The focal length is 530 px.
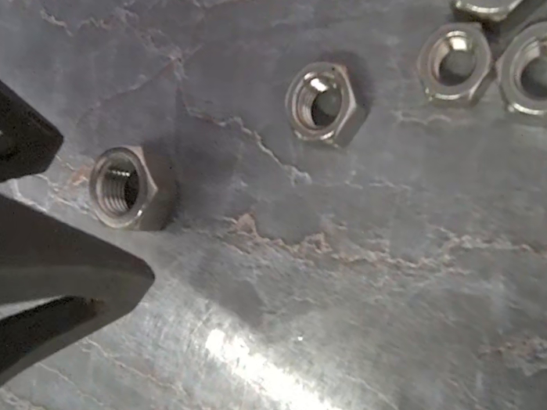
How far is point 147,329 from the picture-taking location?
16.8 cm

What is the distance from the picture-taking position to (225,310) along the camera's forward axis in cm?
15.5

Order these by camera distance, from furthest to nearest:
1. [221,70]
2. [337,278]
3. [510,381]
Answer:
[221,70] > [337,278] > [510,381]

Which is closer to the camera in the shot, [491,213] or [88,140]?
[491,213]

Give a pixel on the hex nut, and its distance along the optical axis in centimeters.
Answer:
(131, 188), 17.1 centimeters

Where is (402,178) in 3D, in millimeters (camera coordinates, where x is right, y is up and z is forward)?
(33, 6, 134)

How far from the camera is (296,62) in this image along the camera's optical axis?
0.492ft

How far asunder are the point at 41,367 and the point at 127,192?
0.235 feet

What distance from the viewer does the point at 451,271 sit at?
12.6cm

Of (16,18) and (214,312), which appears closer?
(214,312)

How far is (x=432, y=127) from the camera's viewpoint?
0.431 feet

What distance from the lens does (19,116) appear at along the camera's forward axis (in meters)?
0.146

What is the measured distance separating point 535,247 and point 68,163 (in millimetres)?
149

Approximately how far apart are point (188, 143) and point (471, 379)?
102mm

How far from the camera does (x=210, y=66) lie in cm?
16.3

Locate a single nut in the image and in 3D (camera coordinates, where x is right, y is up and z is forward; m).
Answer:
(325,104), at (0.015, 0.024, 0.145)

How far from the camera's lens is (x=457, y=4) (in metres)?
0.125

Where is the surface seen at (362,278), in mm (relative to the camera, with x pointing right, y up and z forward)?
(24, -18, 136)

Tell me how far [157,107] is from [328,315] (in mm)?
81
